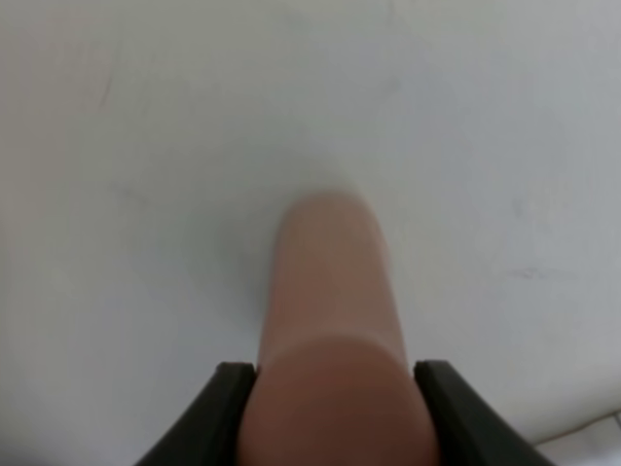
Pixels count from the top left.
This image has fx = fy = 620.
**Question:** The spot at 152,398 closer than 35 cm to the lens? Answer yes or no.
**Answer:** yes

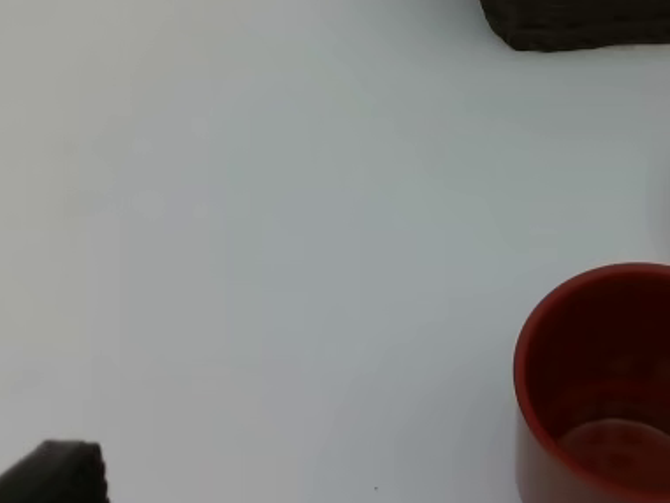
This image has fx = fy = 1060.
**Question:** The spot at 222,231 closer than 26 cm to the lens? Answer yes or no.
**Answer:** no

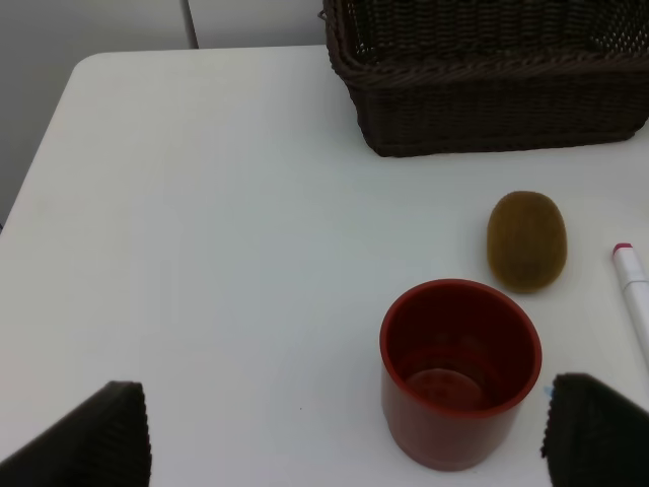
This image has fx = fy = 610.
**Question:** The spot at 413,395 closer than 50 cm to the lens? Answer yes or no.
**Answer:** yes

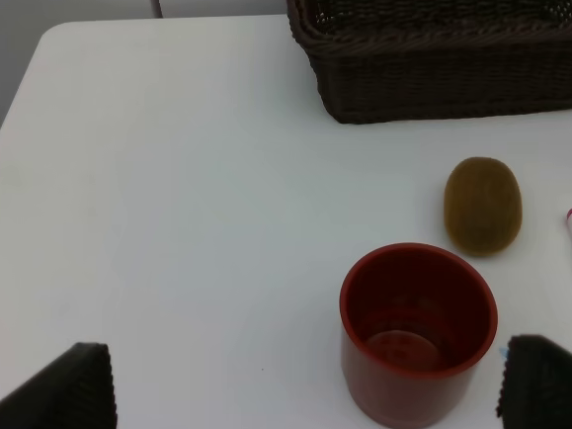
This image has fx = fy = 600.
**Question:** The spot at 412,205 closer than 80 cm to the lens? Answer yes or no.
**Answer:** yes

